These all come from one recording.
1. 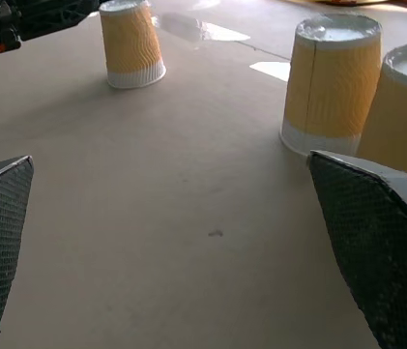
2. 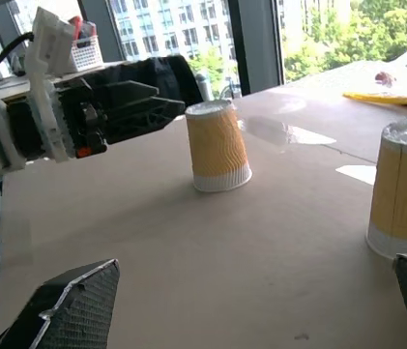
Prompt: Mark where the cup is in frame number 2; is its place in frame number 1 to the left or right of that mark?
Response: Left.

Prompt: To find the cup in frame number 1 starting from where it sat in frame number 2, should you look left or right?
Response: Left.

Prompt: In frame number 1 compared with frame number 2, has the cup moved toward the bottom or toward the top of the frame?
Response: Toward the top.

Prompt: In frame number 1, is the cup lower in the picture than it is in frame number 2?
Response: No.

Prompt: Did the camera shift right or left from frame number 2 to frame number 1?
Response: Right.

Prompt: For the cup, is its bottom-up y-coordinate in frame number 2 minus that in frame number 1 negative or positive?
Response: Negative.

